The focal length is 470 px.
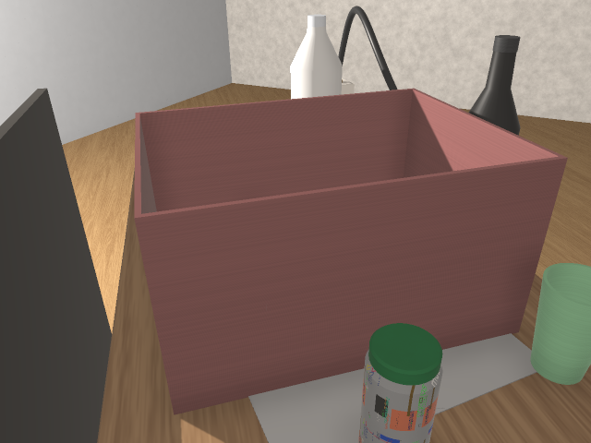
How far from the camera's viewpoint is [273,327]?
1.473ft

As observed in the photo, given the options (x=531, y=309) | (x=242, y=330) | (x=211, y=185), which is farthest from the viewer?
(x=211, y=185)

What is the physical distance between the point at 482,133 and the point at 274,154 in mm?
282

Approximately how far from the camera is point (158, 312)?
40.5cm

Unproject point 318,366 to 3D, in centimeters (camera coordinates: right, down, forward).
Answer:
(2.3, 15.1, 49.1)

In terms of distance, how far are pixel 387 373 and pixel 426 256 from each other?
0.480ft

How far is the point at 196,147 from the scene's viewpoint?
65.0 cm

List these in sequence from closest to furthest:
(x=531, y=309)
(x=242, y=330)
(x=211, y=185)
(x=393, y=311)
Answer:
(x=242, y=330)
(x=393, y=311)
(x=531, y=309)
(x=211, y=185)

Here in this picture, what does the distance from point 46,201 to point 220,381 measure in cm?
64.5

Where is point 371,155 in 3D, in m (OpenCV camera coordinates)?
(0.118, -0.102, 0.735)

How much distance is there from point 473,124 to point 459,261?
194 mm

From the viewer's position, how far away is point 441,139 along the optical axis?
2.125 ft

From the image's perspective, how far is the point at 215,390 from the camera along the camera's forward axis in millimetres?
466

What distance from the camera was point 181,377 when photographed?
44.6 centimetres

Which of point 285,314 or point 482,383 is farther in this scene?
point 482,383

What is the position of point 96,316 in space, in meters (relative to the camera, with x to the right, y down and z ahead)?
(-0.507, 0.241, 1.208)

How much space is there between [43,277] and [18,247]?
119mm

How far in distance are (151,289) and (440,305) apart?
29.5 cm

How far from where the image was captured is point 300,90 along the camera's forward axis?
79.3 centimetres

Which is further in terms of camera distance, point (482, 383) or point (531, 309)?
point (531, 309)

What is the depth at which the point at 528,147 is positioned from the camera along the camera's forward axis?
495 millimetres

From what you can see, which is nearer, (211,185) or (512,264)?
(512,264)

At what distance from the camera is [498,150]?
0.541 m
